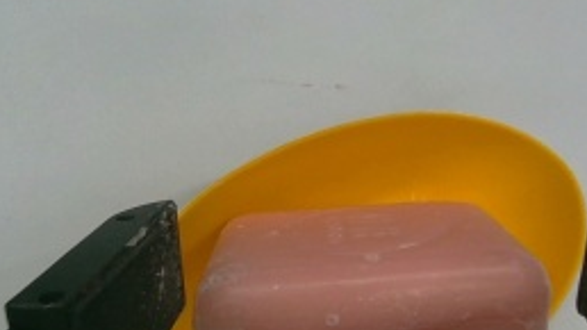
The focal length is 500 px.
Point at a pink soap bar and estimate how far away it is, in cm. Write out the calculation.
Position in the image: (369, 292)
Endpoints: (197, 307), (546, 279)
Size in the image = √((546 − 197)² + (307 − 279)²) = 350 px
Real size ≈ 7.2 cm
Depth = focal length × real size / size in the image = 500 × 7.2 / 350 = 10.3 cm
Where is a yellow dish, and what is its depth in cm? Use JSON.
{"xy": [408, 158], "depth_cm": 14.8}
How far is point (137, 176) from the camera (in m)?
0.188
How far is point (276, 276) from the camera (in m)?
0.102
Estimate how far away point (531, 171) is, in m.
0.143
